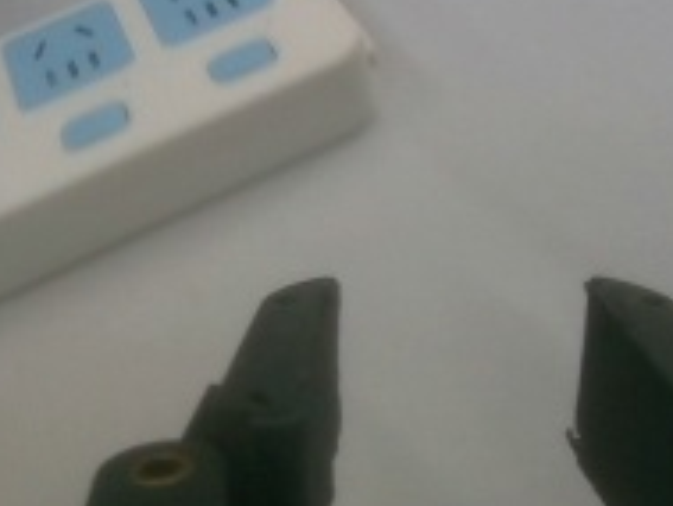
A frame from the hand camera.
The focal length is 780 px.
(1) checking depth order, the spot at column 379, row 375 or the strip @ column 58, row 94 nearer the camera?
A: the spot at column 379, row 375 B: the strip @ column 58, row 94
Solution: A: the spot at column 379, row 375
(2) Is it the case that the spot at column 183, row 12 is closer to the camera than the spot at column 596, row 236?
A: No B: Yes
Solution: A: No
(3) What's the distance from my viewpoint to the spot at column 286, row 112?
A: 21 cm B: 183 cm C: 44 cm D: 89 cm
Solution: A: 21 cm
(4) Find the real distance, not the image one, between the strip @ column 58, row 94 and the spot at column 62, row 222.
A: 8 cm B: 4 cm
Solution: B: 4 cm
(5) Let me know whether the spot at column 62, row 222 is farther from the camera than 9.9 cm.
A: No B: Yes
Solution: B: Yes
(6) Measure how far the spot at column 286, row 112 and the spot at column 379, row 375 are from each other.
A: 12 cm B: 8 cm
Solution: B: 8 cm
